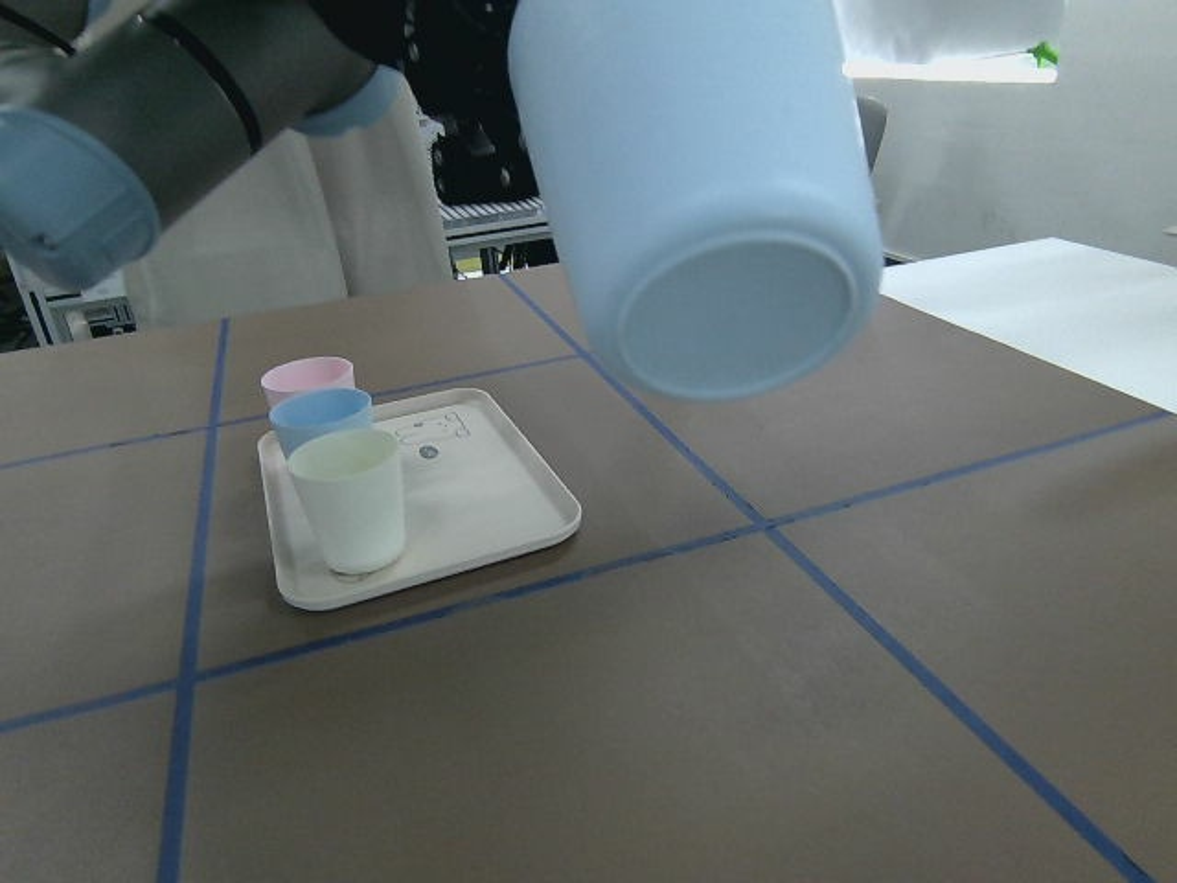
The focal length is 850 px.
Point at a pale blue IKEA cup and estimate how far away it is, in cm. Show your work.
Location: (308, 414)
Opposite edges: (274, 431), (371, 398)
Size in pixels = √((371 − 274)² + (431 − 398)²) = 102 px
Real size ≈ 7.8 cm
Depth = focal length × real size / size in pixels = 850 × 7.8 / 102 = 65.0 cm
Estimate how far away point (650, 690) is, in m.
0.479
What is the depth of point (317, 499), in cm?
57.3
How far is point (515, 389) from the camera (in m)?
0.890
